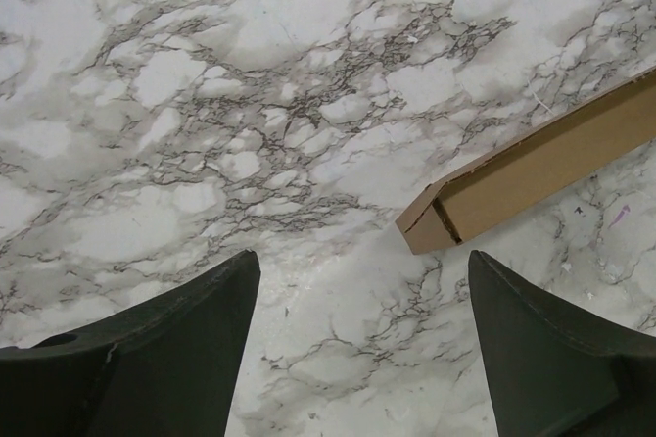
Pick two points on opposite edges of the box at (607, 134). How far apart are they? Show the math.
Real span ≈ 3.1 cm
Edges: (588, 100), (619, 156)
Span in pixels = √((619 - 588)² + (156 - 100)²) = 64 px
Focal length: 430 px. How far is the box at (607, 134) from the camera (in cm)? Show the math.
Depth = focal length · real span / span in pixels = 430 · 3.1 / 64 = 20.8 cm
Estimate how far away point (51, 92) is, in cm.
33.0
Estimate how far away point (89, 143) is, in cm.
32.4
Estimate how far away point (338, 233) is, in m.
0.323
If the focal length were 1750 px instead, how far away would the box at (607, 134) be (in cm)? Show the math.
Depth = focal length · real span / span in pixels = 1750 · 3.1 / 64 = 84.8 cm
